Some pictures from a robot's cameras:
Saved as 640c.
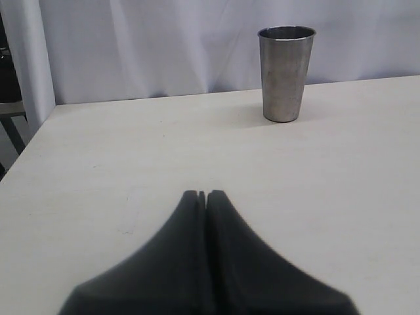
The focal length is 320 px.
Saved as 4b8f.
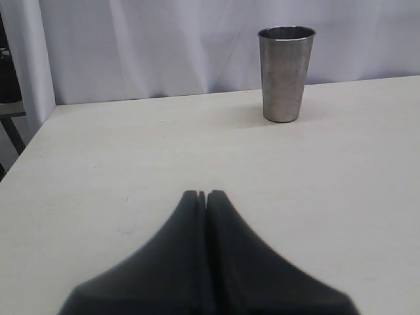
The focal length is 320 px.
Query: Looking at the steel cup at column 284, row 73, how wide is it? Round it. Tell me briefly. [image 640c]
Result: It measures about 7cm.
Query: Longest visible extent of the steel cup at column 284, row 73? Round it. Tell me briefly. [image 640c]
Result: 16cm or so.
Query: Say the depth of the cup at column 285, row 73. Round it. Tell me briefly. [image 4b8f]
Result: That's 50cm.
